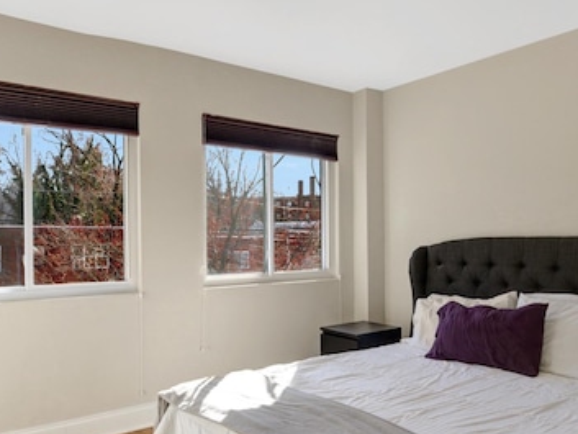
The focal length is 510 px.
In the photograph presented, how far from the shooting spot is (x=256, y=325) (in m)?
3.81

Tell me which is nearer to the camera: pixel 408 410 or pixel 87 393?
pixel 408 410

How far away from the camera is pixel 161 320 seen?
3.36 metres

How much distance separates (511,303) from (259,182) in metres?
2.00

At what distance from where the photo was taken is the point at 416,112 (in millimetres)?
4119

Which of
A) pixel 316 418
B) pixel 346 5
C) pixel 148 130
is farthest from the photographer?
pixel 148 130

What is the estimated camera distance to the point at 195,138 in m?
3.57

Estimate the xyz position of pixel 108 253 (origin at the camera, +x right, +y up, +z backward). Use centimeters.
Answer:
(-117, -24, -327)

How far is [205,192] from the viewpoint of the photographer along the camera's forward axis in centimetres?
363

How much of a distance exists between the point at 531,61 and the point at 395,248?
1686 mm

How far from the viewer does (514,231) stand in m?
3.44

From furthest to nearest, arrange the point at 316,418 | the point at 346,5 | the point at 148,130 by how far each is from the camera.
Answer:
the point at 148,130 > the point at 346,5 > the point at 316,418

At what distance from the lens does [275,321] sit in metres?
3.92

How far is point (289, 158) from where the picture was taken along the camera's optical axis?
4.18 metres

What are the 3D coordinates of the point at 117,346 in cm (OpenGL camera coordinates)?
(-109, -82, -317)

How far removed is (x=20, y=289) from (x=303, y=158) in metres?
2.33

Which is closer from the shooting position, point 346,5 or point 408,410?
point 408,410

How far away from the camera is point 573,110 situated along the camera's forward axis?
317cm

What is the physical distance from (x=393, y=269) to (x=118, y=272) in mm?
2226

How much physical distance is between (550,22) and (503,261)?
1.45 meters

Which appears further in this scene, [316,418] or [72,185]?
[72,185]

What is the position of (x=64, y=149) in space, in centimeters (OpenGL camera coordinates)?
(-139, 41, -314)

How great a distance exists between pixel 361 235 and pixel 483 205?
1063 mm
